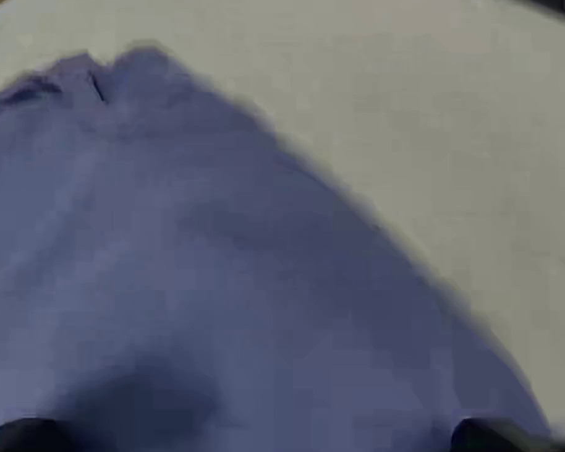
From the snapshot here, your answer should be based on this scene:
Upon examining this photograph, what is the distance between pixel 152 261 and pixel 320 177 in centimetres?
7.9

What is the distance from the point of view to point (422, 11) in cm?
35.6

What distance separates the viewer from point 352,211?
14.1 centimetres

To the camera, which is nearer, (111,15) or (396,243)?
(396,243)

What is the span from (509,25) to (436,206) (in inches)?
18.15

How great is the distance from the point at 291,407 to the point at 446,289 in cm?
7.4

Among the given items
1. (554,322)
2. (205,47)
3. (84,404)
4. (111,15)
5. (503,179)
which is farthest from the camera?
(111,15)

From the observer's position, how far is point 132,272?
117mm

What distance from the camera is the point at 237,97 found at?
19.6 centimetres

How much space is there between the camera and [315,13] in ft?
0.99

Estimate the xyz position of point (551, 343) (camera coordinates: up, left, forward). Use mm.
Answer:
(-45, -110, 111)

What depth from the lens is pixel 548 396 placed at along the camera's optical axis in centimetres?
9.8

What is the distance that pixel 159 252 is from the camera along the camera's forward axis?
121 mm

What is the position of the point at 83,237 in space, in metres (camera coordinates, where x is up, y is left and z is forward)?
(-0.003, 0.069, 0.110)

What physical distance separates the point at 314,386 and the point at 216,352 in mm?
32

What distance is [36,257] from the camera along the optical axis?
0.11 meters

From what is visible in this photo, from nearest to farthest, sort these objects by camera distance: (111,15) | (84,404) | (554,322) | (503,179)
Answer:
(84,404), (554,322), (503,179), (111,15)

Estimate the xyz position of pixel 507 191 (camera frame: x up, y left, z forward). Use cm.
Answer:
(2.0, -11.9, 16.3)

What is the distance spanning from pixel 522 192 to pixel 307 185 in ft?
0.40

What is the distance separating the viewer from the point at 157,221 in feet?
0.42

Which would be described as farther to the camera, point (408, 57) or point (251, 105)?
point (408, 57)

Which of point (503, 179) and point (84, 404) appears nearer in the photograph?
point (84, 404)

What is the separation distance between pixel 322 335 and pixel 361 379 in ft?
0.06
